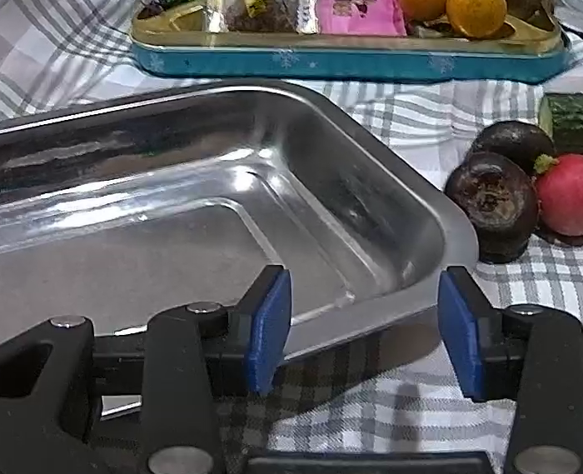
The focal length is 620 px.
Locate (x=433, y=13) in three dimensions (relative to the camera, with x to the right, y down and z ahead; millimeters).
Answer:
(89, -141, 367)

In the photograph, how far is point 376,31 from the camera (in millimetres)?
378

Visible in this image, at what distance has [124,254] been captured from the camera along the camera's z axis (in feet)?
0.86

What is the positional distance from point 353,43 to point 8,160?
215 millimetres

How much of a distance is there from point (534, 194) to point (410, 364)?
9.6cm

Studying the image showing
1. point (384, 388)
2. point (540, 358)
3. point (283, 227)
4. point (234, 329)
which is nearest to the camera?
point (540, 358)

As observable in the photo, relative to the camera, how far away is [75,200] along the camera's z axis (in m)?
0.29

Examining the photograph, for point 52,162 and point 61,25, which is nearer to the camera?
point 52,162

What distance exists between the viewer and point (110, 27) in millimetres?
429

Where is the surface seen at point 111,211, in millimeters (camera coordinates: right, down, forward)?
(-85, -10, 283)

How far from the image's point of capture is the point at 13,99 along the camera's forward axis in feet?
1.19

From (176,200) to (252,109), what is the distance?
2.55 inches

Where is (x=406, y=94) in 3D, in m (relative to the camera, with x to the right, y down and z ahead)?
(0.064, -0.080, 0.338)

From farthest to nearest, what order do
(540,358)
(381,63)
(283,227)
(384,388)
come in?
(381,63) > (283,227) > (384,388) > (540,358)

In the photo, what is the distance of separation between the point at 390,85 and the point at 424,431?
0.25 m

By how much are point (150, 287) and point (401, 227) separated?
0.338ft

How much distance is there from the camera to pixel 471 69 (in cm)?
36.3

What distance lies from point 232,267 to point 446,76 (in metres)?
0.20

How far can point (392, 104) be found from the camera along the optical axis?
33.2cm

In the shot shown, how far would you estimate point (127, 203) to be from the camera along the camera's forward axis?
11.31 inches

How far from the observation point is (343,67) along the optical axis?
375 millimetres

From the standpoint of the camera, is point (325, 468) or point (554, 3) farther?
point (554, 3)

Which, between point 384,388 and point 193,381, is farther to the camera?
point 384,388
